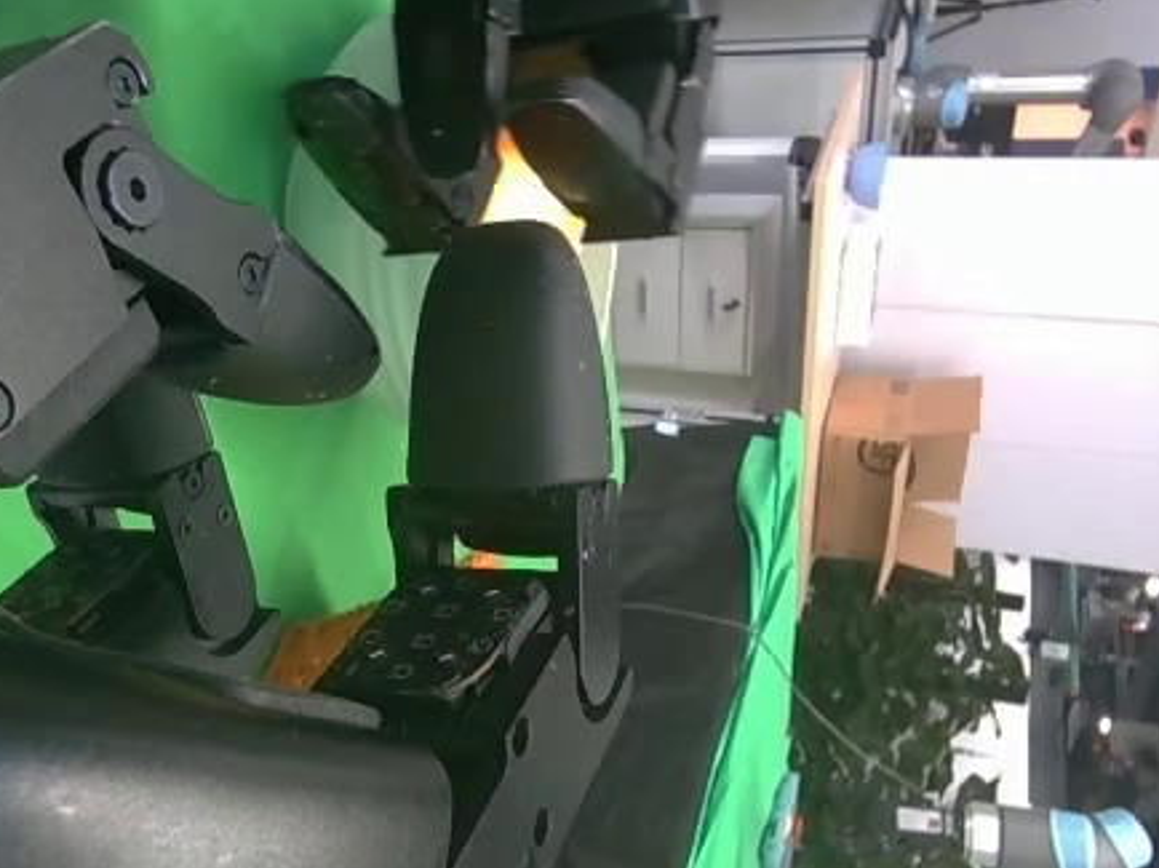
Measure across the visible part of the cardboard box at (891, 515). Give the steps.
Real span: about 47.6 cm
Endpoints: (883, 591), (906, 379)
Span in pixels = sqrt((906 - 883)^2 + (591 - 379)^2) = 213 px
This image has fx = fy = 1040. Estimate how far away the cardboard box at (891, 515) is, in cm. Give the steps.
Depth = focal length * real span / span in pixels = 1040 * 47.6 / 213 = 232.4 cm
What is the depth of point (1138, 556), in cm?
247.8
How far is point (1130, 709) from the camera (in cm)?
545.5
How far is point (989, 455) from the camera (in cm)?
241.9
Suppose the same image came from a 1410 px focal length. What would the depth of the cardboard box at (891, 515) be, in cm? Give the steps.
Depth = focal length * real span / span in pixels = 1410 * 47.6 / 213 = 315.1 cm
